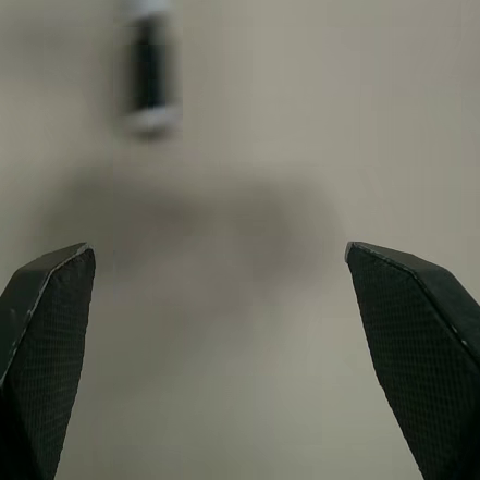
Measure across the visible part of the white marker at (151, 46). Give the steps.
Actual size: about 1.2 cm
Endpoints: (132, 46), (168, 46)
Size in pixels = 168 - 132 = 36 px
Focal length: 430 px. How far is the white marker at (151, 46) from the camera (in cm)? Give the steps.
Depth = focal length * actual size / size in pixels = 430 * 1.2 / 36 = 14.3 cm
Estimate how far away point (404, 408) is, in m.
0.077
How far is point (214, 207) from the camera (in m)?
0.138
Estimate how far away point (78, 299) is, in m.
0.091
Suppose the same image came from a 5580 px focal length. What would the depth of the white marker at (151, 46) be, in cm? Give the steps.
Depth = focal length * actual size / size in pixels = 5580 * 1.2 / 36 = 186.0 cm
